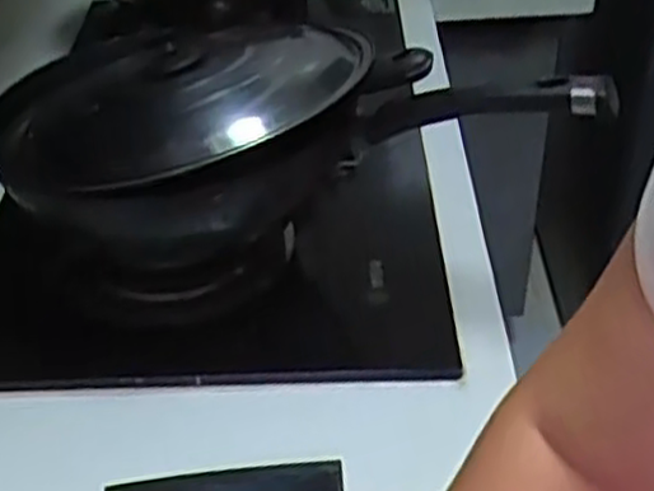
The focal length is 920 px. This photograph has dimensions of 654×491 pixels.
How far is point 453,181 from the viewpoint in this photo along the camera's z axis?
876 mm

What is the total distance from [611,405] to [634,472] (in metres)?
0.032

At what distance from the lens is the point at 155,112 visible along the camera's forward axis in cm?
64.0

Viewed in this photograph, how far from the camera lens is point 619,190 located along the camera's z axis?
1.387 m

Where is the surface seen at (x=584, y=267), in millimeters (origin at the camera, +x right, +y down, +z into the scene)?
(394, 34, 1422)

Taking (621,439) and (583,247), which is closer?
(621,439)

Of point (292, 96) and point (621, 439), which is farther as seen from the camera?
point (292, 96)

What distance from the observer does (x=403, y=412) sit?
2.396 feet

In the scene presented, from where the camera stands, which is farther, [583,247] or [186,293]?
[583,247]

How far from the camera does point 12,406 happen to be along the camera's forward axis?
0.755 m

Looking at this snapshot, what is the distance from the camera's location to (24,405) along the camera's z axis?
29.63 inches

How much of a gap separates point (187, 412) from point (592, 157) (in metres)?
0.826

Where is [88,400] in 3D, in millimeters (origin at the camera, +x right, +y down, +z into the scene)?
(-193, 125, 741)

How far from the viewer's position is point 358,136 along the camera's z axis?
2.332ft

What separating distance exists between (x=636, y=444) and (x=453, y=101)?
15.39 inches

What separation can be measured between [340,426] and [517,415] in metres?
0.350

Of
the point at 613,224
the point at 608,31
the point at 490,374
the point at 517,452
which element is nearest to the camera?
the point at 517,452

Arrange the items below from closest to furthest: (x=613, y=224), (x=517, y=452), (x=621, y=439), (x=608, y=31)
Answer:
1. (x=621, y=439)
2. (x=517, y=452)
3. (x=608, y=31)
4. (x=613, y=224)

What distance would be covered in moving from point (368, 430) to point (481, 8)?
0.769 m

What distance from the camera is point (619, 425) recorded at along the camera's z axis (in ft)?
1.153

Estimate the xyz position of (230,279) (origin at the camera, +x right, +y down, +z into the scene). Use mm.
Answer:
(-85, 30, 817)

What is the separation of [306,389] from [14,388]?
0.786 feet

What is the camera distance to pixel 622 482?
363mm
